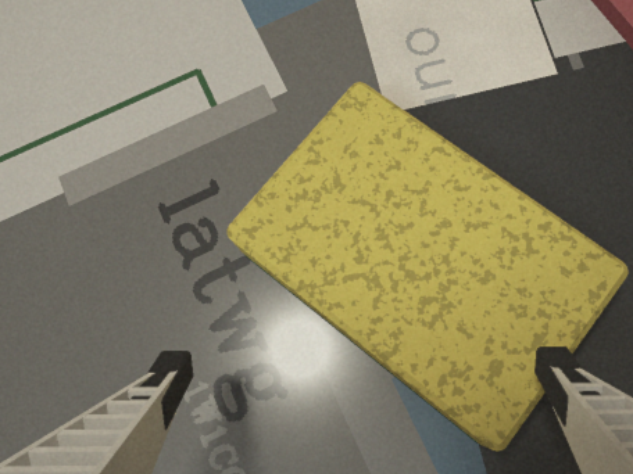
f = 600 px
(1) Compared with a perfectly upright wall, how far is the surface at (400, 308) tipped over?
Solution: About 90 deg
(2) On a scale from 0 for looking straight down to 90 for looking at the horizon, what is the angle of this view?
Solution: About 16 deg
